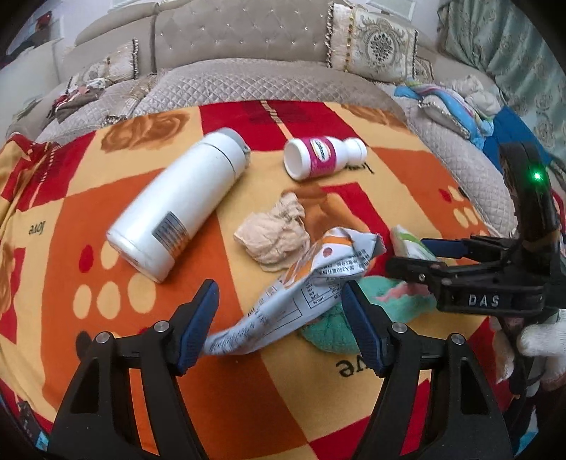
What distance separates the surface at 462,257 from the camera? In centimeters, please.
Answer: It's 15.9 cm away.
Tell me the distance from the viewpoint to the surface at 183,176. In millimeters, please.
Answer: 171 mm, roughly.
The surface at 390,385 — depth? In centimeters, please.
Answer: I'd say 4.8 cm.
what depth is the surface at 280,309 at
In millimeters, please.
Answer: Somewhere near 116 mm.
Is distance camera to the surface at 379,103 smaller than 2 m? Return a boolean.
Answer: true
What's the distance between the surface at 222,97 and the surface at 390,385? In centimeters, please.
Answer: They're about 97.0 cm apart.
